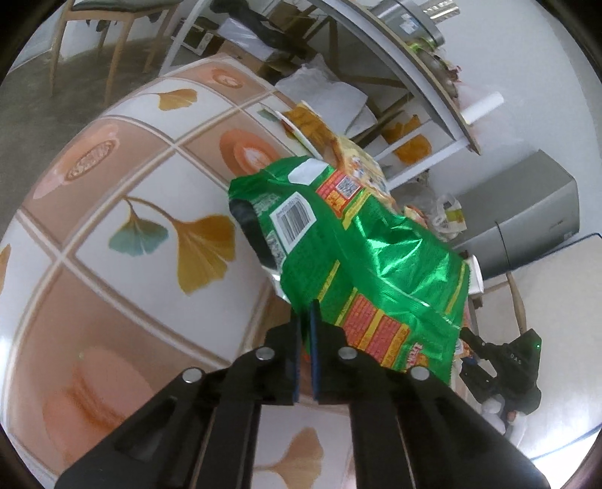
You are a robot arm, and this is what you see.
> As seen in the photo, which lies farther from the camera: the green snack bag near [361, 256] or the spot at pixel [274, 443]? Tell me briefly.
The farther one is the green snack bag near [361, 256].
> As seen in the photo, which lies farther from the camera: the spot at pixel [461, 197] or the spot at pixel [304, 251]? Tell me briefly.
The farther one is the spot at pixel [461, 197].
> As seen in the photo, which lies farther from the camera: the spot at pixel [386, 140] or the spot at pixel [291, 272]? Tell me briefly.
The farther one is the spot at pixel [386, 140].
> Work out how far the spot at pixel [195, 331] is from the camera's viewpoint. Tell me briefly.
Roughly 9.4 centimetres from the viewpoint.
> Say the depth of the spot at pixel [318, 352]. Tell me briefly.
8.0 centimetres, roughly.
> The green snack bag near [361, 256] from the spot at pixel [304, 251], distance? Tell me briefly.
Roughly 4.4 centimetres in a straight line.
> What's the as-the-crow-flies distance from the spot at pixel [274, 443] to the spot at pixel [318, 352]? Tell me briefly.
My estimate is 6.7 centimetres.
